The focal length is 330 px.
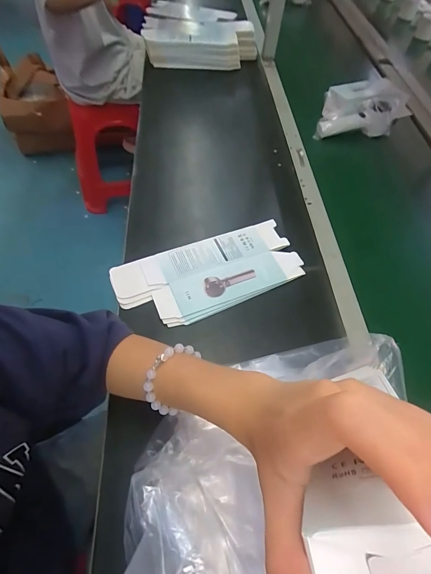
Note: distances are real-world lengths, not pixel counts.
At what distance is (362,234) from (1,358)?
749mm

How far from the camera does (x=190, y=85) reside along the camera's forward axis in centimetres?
82.5

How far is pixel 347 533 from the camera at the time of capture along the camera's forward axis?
0.115 m

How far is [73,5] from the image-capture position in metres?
0.739

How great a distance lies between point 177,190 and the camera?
0.588 m

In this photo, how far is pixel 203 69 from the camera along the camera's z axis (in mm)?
810

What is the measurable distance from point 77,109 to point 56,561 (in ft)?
4.009

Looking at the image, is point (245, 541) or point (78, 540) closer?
point (245, 541)

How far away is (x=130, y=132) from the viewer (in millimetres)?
1414

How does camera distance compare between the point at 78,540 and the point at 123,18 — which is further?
the point at 123,18

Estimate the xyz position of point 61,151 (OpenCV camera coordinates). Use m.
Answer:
(-0.675, -0.592, 1.483)

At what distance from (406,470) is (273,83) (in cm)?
95.0

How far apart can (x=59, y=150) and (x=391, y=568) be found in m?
1.702

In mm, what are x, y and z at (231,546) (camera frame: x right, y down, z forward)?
(15, 237, 290)

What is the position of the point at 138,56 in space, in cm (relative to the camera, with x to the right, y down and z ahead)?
(-24.5, -74.2, 109.1)

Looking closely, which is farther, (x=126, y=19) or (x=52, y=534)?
(x=126, y=19)

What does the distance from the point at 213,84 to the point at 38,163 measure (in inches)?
42.26

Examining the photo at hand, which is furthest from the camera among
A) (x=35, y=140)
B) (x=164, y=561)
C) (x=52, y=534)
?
(x=35, y=140)

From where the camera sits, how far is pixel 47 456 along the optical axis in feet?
1.537

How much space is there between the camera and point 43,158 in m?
1.516

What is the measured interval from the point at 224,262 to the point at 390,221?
0.484 m

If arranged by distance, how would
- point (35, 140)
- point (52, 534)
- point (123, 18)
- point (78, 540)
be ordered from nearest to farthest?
point (52, 534), point (78, 540), point (123, 18), point (35, 140)

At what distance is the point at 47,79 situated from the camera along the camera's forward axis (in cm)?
144.2
